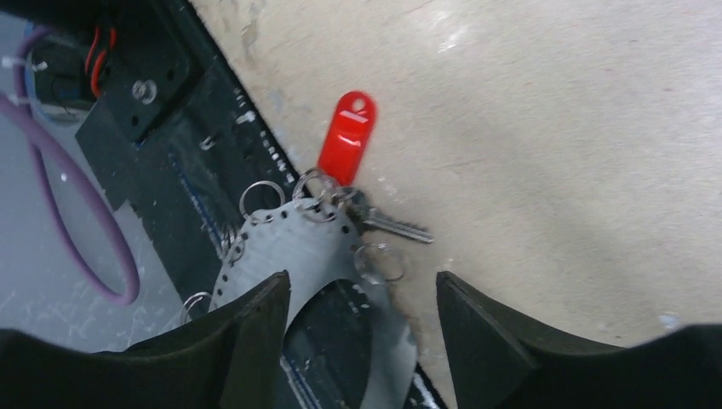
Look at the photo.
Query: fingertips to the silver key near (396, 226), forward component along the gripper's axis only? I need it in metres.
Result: approximately 0.030 m
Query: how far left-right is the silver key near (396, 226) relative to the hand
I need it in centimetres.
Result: right 1.5 cm
